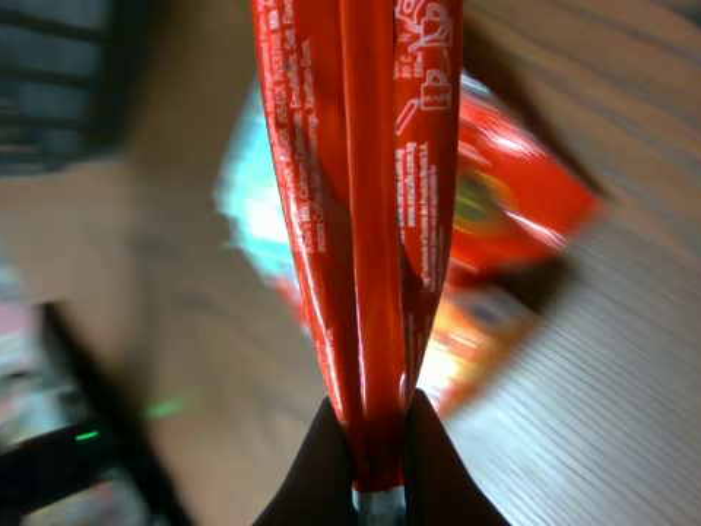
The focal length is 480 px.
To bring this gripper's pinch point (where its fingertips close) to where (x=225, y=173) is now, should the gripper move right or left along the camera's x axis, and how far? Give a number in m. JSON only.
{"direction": "left", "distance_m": 0.091}

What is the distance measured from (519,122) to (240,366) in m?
0.251

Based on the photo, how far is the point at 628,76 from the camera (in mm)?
173

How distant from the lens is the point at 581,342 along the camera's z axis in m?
0.192

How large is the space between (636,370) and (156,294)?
0.369 m

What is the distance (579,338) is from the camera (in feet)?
0.631

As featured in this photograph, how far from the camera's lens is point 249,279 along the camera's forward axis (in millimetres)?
332

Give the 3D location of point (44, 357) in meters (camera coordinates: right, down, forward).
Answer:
(-0.350, 0.108, 0.550)

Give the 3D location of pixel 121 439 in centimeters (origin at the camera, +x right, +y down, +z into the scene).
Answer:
(-22.1, 17.0, 46.3)

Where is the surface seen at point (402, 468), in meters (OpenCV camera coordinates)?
(0.009, 0.033, 0.077)

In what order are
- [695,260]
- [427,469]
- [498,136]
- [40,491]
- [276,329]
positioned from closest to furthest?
[427,469] → [695,260] → [498,136] → [276,329] → [40,491]

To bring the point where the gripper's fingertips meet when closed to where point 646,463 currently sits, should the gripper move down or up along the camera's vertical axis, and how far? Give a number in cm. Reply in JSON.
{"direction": "down", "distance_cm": 4.4}

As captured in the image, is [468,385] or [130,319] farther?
[130,319]

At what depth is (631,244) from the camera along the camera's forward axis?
0.580 feet

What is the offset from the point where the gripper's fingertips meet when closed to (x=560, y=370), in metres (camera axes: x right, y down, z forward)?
(0.086, 0.011, 0.104)

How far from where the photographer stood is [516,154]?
0.187 m

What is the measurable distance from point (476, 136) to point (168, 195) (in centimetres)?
28.3

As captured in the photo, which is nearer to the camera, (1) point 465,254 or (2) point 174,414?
(1) point 465,254

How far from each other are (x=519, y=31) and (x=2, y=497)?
49.5cm

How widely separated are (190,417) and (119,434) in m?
0.118

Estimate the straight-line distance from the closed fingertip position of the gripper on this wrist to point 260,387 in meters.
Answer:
0.253

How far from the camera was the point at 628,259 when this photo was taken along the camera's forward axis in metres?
0.178

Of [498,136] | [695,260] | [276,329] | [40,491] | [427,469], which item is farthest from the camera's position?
[40,491]

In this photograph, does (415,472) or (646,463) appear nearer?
(415,472)

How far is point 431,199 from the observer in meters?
0.071

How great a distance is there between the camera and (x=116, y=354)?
0.483 meters
